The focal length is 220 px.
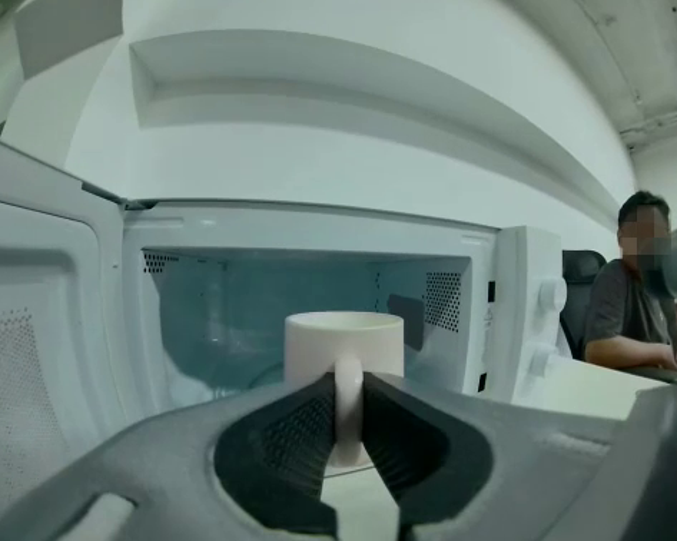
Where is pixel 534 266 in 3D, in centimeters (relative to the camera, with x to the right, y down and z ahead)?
(19.9, -0.3, 17.1)

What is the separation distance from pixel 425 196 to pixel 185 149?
646 mm

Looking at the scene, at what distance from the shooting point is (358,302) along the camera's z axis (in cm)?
42.4

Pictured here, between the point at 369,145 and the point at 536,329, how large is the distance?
0.552m

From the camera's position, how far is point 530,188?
69.7cm

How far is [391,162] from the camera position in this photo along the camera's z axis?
0.545m

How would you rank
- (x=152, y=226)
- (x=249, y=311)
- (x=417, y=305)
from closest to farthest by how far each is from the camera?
(x=152, y=226) → (x=417, y=305) → (x=249, y=311)

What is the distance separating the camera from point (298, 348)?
123 millimetres

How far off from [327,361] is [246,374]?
29.9 cm

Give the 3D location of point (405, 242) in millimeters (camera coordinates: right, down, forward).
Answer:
(55, -23, 170)

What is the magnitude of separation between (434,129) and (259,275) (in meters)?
0.669

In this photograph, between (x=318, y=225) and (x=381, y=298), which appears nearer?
(x=318, y=225)

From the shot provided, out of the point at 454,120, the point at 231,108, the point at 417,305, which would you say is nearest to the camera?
the point at 417,305

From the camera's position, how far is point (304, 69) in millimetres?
437

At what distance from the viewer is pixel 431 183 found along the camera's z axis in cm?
57.5

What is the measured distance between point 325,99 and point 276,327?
588 mm

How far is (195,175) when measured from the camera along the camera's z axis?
0.437 metres

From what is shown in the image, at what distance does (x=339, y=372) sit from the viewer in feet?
0.354

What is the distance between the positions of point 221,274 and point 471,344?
0.391m

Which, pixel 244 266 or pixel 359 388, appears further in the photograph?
pixel 244 266

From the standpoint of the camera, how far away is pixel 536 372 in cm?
16.9

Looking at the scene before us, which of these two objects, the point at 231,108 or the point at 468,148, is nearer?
the point at 231,108

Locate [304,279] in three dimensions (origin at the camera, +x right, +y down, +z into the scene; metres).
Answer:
(-0.066, 0.018, 0.411)
